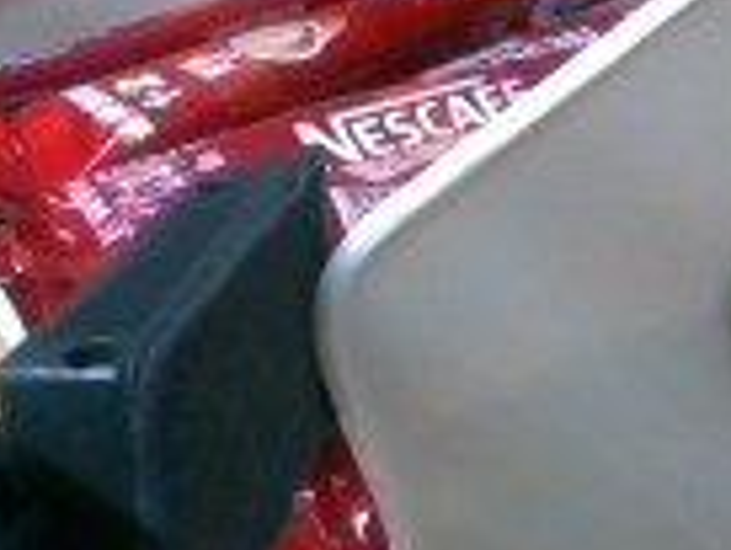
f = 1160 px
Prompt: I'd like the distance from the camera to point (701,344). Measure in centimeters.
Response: around 13.6cm

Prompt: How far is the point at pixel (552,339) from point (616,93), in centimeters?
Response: around 2.8cm

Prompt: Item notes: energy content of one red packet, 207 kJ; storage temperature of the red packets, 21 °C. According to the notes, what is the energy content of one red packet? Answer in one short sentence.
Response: One red packet has an energy content of 207 kJ.

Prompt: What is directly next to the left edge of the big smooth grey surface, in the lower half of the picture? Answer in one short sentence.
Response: A dark block-like part with holes in it is next to the grey surface's left edge.

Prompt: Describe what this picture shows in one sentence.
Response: A blurry close-up shows shiny red Nescafe packets partly hidden behind a dark part with holes and a large, light grey, pale-edged surface.

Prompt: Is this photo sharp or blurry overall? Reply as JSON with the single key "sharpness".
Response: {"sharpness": "blurry"}

